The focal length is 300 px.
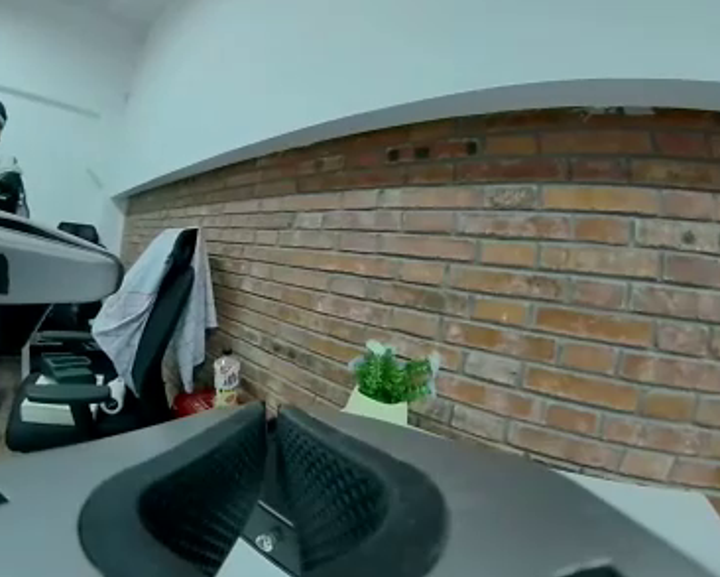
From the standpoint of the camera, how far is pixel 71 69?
1.340 m

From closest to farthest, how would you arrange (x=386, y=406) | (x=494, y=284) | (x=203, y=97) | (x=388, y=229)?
(x=386, y=406) < (x=494, y=284) < (x=388, y=229) < (x=203, y=97)

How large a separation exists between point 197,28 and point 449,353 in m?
2.058

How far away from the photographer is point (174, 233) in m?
0.997

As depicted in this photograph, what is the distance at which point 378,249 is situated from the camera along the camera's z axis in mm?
784

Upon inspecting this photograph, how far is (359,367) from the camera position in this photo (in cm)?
66.2

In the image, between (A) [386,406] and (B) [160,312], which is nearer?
(A) [386,406]

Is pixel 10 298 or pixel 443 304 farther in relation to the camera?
pixel 443 304

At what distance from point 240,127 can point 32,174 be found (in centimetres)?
217.7

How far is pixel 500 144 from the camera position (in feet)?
2.086

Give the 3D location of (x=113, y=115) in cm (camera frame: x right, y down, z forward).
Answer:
(-214.7, -156.6, 175.3)

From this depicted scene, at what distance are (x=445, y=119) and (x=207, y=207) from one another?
1080 mm

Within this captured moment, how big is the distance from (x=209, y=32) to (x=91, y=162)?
1.656 metres

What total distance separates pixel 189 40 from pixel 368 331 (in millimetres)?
1940

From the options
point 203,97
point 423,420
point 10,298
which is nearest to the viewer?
point 10,298

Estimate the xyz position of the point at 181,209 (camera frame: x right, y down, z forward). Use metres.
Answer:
(-0.957, -0.424, 1.368)

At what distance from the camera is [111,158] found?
1.809 meters

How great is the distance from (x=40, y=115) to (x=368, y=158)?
2.805 meters

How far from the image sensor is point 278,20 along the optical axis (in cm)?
80.7

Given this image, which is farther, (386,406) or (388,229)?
(388,229)

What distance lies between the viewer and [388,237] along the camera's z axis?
2.528 ft

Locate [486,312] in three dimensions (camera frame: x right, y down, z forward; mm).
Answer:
(273, 53, 651)

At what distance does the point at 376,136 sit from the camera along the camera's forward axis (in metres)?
0.792
